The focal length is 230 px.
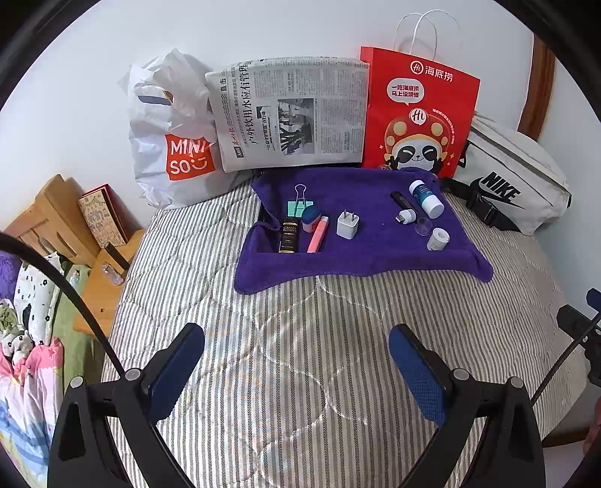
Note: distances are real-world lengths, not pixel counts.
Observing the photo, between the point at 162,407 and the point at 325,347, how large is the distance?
0.703ft

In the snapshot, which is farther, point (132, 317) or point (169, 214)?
point (169, 214)

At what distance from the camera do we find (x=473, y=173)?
1.214 ft

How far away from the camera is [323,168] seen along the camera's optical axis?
407 millimetres

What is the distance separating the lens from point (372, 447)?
175mm

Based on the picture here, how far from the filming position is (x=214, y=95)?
0.942ft

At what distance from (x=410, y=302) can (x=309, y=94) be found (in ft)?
1.175

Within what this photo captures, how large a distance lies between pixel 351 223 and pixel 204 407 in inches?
12.22

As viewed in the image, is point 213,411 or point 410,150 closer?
point 213,411

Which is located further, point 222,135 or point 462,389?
point 222,135

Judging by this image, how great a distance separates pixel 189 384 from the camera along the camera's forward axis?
227mm

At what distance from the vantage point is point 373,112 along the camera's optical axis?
1.086ft

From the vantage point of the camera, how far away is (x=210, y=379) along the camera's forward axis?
0.232m

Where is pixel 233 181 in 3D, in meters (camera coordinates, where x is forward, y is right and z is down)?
(0.426, -0.125, -0.156)

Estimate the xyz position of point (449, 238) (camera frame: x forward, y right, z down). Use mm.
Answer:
(297, 235, -33)

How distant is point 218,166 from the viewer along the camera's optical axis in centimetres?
35.5

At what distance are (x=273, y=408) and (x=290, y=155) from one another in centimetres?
38.5
